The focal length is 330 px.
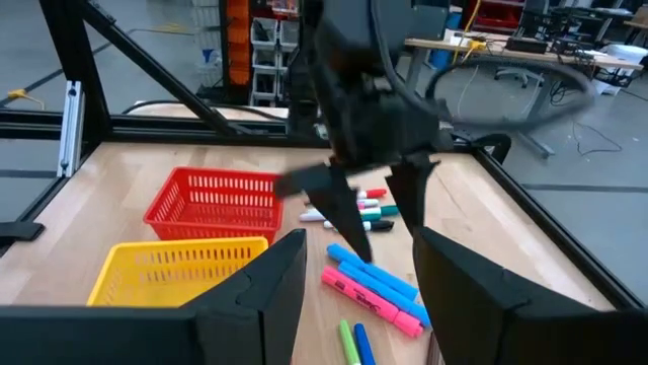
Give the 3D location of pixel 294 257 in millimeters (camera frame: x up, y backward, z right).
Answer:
(-18, -83, -8)

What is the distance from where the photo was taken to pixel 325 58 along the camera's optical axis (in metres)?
0.254

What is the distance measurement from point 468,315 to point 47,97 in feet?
10.812

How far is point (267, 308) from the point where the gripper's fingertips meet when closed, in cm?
5.3

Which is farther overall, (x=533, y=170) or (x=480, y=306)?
(x=533, y=170)

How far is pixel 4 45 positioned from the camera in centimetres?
305.6

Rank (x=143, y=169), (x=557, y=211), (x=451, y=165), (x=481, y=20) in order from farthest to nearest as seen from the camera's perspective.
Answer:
(x=481, y=20) → (x=557, y=211) → (x=451, y=165) → (x=143, y=169)

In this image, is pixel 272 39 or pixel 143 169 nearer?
pixel 143 169

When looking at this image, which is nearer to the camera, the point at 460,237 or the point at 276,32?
the point at 460,237

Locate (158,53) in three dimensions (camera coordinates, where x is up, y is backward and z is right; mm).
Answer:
(1371, -3412, -1764)

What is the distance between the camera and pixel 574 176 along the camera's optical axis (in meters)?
2.447

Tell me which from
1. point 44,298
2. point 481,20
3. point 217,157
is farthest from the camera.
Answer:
point 481,20

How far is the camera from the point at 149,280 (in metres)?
0.349

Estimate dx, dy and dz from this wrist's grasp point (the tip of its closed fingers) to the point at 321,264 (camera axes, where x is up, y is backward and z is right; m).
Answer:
(-0.081, -0.298, -0.017)

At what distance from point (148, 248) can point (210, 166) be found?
0.239m

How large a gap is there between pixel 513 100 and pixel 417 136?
404.0cm

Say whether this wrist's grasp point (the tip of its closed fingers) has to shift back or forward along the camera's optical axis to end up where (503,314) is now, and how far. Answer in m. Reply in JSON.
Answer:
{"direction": "back", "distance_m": 0.050}

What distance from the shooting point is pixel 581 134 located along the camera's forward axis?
3167 millimetres

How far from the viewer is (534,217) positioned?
0.531 metres

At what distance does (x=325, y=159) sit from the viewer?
611 mm

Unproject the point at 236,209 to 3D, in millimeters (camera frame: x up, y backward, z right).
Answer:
(-36, -467, -128)

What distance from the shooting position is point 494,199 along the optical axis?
56.8cm

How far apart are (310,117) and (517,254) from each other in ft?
1.324

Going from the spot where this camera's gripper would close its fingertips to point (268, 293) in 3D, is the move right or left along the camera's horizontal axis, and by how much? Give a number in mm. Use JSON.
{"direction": "left", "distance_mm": 22}

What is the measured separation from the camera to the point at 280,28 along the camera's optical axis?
2.101 meters

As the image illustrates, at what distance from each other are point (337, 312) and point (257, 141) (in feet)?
1.216

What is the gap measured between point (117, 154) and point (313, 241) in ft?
1.233
